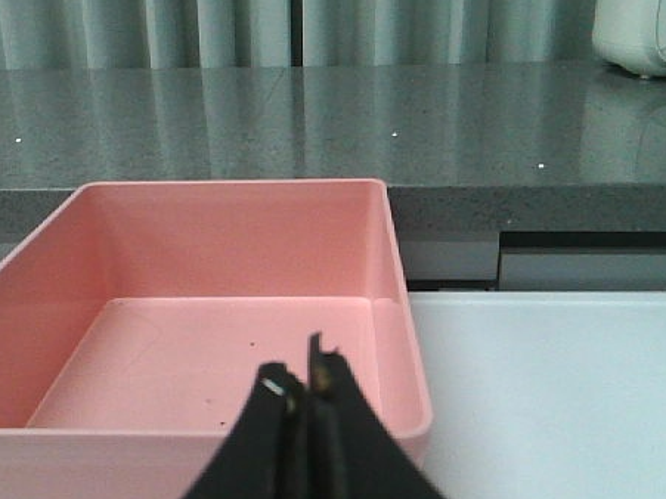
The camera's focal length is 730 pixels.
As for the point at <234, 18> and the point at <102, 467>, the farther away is the point at <234, 18>.
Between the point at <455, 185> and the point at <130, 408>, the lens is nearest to the point at <130, 408>.
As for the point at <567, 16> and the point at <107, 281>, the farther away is the point at <567, 16>.
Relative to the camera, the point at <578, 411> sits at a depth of 18.5 in.
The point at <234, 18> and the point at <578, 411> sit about 35.4 in from each other.
